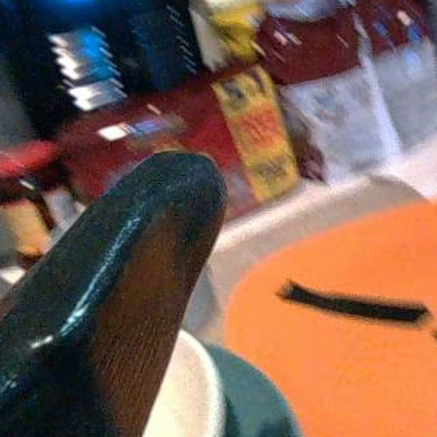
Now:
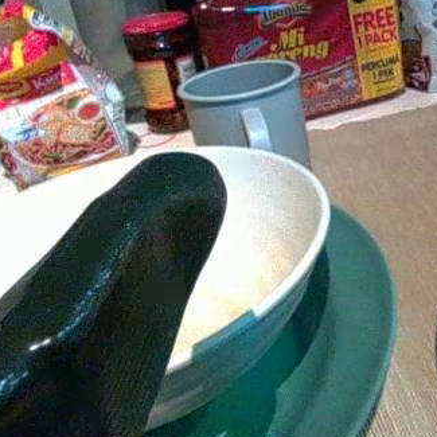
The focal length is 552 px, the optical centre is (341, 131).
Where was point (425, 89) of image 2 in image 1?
[320, 179]
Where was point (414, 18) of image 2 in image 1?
[298, 112]
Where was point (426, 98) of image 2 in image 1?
[323, 192]
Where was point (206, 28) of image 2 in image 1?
[73, 161]
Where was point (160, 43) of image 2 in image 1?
[24, 183]
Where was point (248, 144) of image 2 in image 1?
hidden
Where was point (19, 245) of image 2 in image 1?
out of view
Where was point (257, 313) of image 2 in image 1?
out of view
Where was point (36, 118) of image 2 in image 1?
out of view
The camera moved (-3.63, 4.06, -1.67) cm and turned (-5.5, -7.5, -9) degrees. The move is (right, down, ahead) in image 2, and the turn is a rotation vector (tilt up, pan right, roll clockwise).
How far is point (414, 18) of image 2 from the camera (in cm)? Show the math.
In image 1: (298, 112)
Lens distortion: small
With the camera's turn undone = (298, 112) rotated by (5.5, 7.5, 9) degrees = (378, 58)
Shift in y = 58 - 18 = 40 px
Pixels from centre = 58 - 131 = -73 px
Depth = (focal length * move down - pixels from centre * move ahead) / shift = (552 * 4.06 - (-73) * (-1.67)) / 40 = (2241.12 - 121.91) / 40 = 2119.21 / 40 = 53.0 cm
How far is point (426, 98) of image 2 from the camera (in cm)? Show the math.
In image 1: (323, 192)
Lens distortion: small
With the camera's turn undone = (323, 192) rotated by (5.5, 7.5, 9) degrees = (390, 141)
Shift in y = 141 - 98 = 43 px
Pixels from centre = 141 - 131 = 10 px
Depth = (focal length * move down - pixels from centre * move ahead) / shift = (552 * 4.06 - 10 * (-1.67)) / 43 = (2241.12 - (-16.7)) / 43 = 2257.82 / 43 = 52.5 cm
